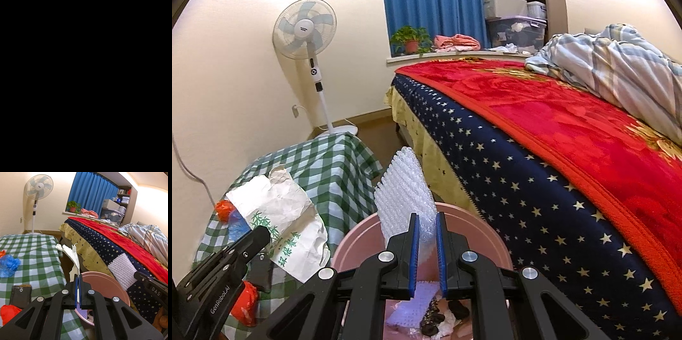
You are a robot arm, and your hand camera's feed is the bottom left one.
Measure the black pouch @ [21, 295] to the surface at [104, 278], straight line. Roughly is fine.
Around 34 centimetres
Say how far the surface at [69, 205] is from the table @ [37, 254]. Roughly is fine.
Around 162 centimetres
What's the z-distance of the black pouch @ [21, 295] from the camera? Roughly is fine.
Around 14 centimetres
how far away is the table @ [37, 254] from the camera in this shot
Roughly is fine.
Around 31 centimetres
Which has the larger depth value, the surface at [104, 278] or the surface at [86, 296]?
The surface at [104, 278]
